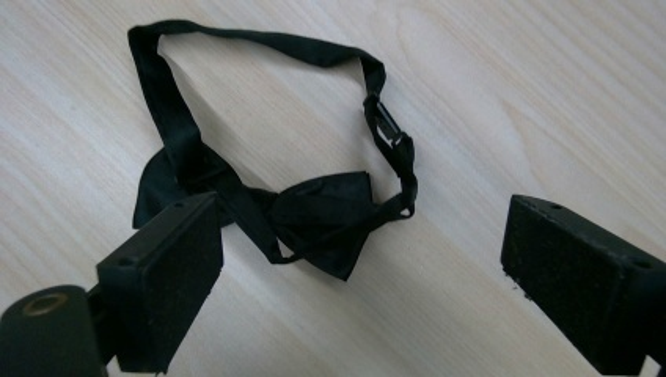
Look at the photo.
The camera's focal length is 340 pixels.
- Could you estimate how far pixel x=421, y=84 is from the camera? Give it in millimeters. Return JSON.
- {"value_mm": 166}
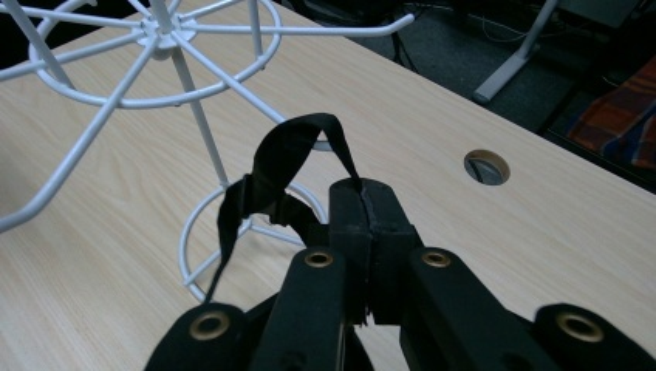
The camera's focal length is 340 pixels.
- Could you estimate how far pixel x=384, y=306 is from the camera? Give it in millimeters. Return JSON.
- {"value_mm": 81}
